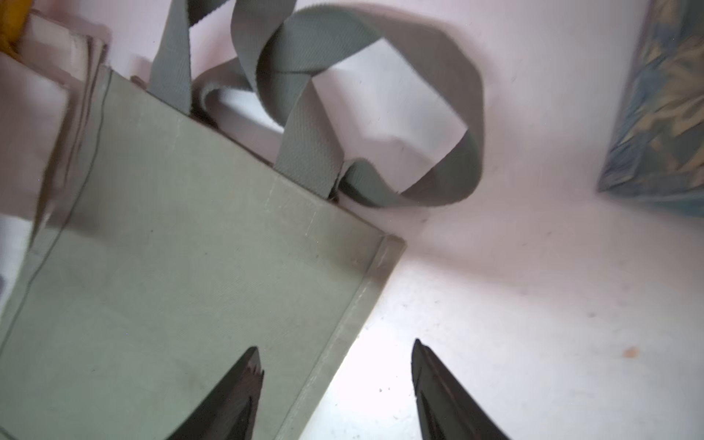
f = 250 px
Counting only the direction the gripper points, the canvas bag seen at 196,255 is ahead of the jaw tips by 8.9 cm.
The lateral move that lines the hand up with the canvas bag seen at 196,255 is 10.8 cm to the left.
